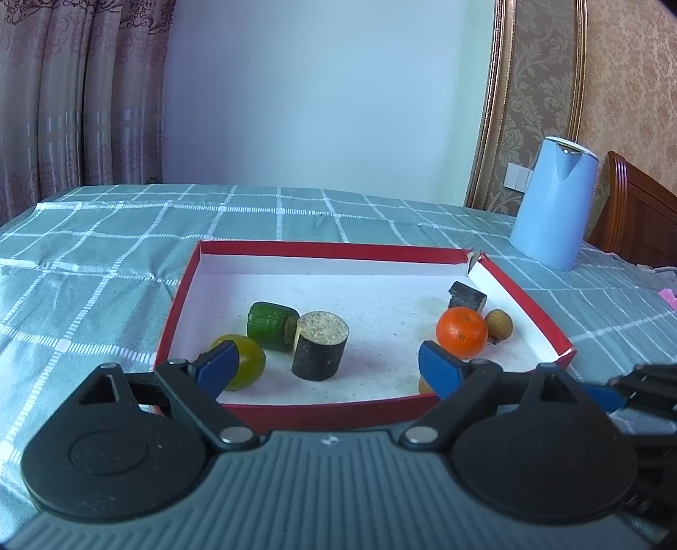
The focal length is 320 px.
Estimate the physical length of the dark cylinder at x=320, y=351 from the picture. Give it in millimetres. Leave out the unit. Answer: 47
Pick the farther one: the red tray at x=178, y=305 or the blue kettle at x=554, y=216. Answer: blue kettle
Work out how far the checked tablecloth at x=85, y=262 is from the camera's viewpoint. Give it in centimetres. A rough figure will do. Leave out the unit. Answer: 28
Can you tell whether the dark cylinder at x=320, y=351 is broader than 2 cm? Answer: yes
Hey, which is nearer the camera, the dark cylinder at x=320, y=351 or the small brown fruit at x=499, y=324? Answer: dark cylinder
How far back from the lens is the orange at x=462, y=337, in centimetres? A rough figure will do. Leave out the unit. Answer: 23
